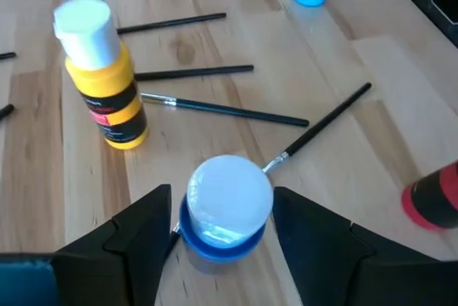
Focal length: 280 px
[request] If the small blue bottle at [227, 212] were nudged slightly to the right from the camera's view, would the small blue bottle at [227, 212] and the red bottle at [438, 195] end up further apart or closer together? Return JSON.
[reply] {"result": "closer together"}
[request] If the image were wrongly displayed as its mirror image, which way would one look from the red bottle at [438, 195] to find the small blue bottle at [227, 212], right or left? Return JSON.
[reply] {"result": "right"}
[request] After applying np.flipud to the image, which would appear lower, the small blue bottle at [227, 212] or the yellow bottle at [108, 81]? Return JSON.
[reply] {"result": "the yellow bottle"}
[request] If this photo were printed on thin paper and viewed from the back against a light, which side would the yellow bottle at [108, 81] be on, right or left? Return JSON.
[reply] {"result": "right"}
